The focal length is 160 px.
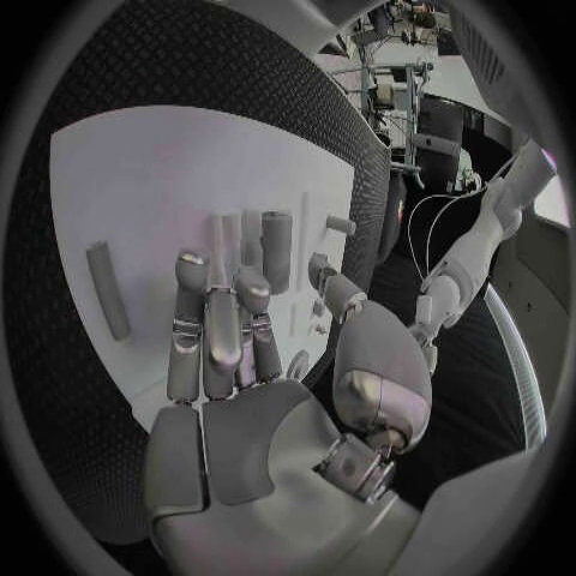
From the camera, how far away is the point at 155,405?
0.11m

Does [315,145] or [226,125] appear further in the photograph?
[315,145]

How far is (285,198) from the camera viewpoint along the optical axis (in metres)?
0.16

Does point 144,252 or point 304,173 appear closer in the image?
point 144,252

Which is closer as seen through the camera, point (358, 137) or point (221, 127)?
point (221, 127)

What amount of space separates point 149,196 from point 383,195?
0.66 metres

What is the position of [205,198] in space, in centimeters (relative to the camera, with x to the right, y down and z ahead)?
(-5.7, -5.2, 10.4)

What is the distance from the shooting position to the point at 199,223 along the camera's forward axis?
4.22 inches

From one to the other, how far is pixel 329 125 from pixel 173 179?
212mm

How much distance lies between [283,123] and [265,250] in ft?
0.36

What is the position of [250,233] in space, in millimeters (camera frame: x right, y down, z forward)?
(-30, -39, 143)

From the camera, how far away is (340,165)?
22.4 centimetres

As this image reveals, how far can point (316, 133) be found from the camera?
0.17 meters

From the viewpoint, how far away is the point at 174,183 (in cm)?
8.5

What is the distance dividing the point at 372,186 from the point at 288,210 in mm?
361

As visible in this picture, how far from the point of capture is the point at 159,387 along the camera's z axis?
0.370 feet

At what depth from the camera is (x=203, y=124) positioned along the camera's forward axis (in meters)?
0.08
